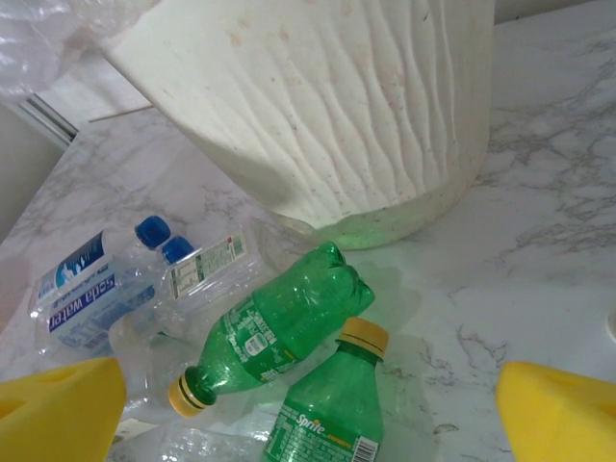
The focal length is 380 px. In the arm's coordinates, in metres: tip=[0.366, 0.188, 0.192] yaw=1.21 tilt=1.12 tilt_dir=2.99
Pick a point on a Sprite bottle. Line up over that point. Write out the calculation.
Sprite bottle: at (276, 326)
Spot straight below the gripper: (432, 459)
Offset right in the image: about -0.075 m
Offset up in the image: about 0.072 m
Image right, in the arm's axes = (cos(yaw), sin(yaw)) = (cos(1.21), sin(1.21)) = (0.353, 0.936)
Image up, in the arm's axes = (-sin(yaw), cos(yaw)) = (-0.936, 0.353)
Move = offset right * image right + offset up * image up = -0.075 * (0.353, 0.936) + 0.072 * (-0.936, 0.353) = (-0.094, -0.045) m
Target = tip + move = (0.366, 0.188) + (-0.094, -0.045) = (0.272, 0.143) m
Distance to move = sqrt((-0.094)^2 + (-0.045)^2) = 0.104 m
Lined up already (within 0.02 m)? 0.104 >= 0.02, so no
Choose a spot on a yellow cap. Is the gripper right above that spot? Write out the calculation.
Yellow cap: at (360, 332)
Spot straight below the gripper: (432, 459)
Offset right in the image: about -0.024 m
Offset up in the image: about 0.065 m
Image right, in the arm's axes = (cos(yaw), sin(yaw)) = (cos(1.21), sin(1.21)) = (0.353, 0.936)
Image up, in the arm's axes = (-sin(yaw), cos(yaw)) = (-0.936, 0.353)
Move = offset right * image right + offset up * image up = -0.024 * (0.353, 0.936) + 0.065 * (-0.936, 0.353) = (-0.069, 0.000) m
Target = tip + move = (0.366, 0.188) + (-0.069, 0.000) = (0.297, 0.188) m
Distance to move = sqrt((-0.069)^2 + 0.000^2) = 0.069 m
Lined up (within 0.02 m)? 0.069 >= 0.02, so no
